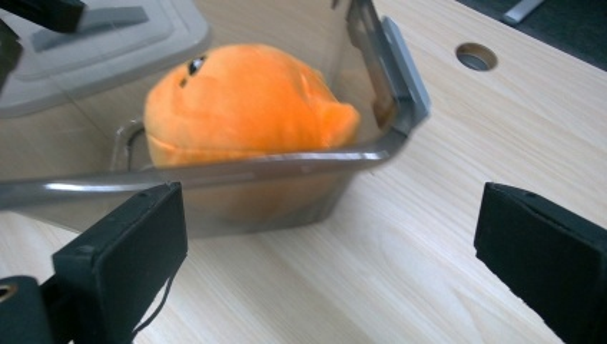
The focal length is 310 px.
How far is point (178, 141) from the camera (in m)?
0.18
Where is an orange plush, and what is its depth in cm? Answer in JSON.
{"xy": [244, 103], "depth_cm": 17.1}
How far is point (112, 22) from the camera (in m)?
0.35
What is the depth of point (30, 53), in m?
0.33
